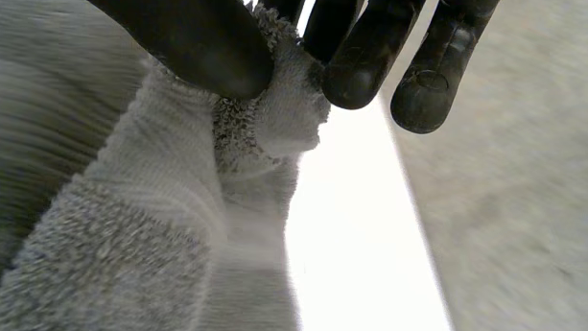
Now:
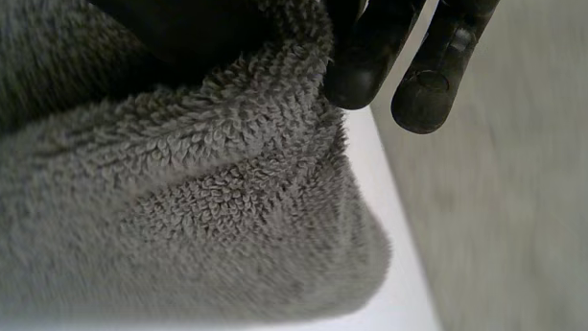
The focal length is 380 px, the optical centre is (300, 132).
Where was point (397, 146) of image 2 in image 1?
[451, 273]
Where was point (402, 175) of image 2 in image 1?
[457, 308]
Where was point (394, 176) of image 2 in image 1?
[448, 308]
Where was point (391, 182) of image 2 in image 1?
[445, 317]
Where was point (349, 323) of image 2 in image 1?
out of view
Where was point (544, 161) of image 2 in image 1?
out of view
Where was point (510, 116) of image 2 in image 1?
out of view
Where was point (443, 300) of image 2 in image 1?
out of view
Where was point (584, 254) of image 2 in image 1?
out of view
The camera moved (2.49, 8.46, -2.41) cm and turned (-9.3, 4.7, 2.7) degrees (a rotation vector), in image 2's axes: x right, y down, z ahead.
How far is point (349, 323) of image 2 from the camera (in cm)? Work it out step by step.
Same point in image 1: out of view, so can't triangulate
Depth ≈ 37.0 cm
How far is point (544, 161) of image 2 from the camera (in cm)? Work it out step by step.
Same point in image 1: out of view, so can't triangulate
Depth ≈ 53.2 cm
